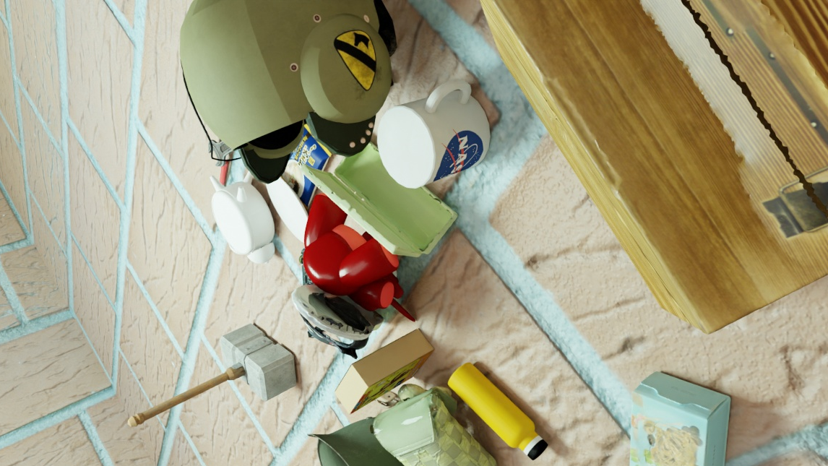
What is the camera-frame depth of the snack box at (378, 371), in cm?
95.6
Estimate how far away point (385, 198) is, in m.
0.800
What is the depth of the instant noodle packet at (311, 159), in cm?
103.0
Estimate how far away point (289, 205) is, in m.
1.085
